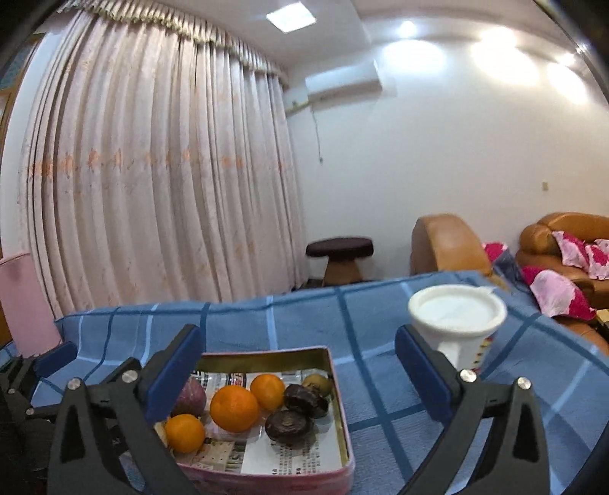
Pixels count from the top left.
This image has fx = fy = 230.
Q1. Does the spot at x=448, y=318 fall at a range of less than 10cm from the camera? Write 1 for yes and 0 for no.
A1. 0

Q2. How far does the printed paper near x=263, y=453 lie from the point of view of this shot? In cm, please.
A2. 15cm

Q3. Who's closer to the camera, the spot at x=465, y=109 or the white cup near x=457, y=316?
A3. the white cup near x=457, y=316

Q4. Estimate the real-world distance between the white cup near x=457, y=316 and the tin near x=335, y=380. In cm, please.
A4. 12cm

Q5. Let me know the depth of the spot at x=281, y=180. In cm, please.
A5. 224cm

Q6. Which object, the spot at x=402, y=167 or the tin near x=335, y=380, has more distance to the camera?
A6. the spot at x=402, y=167

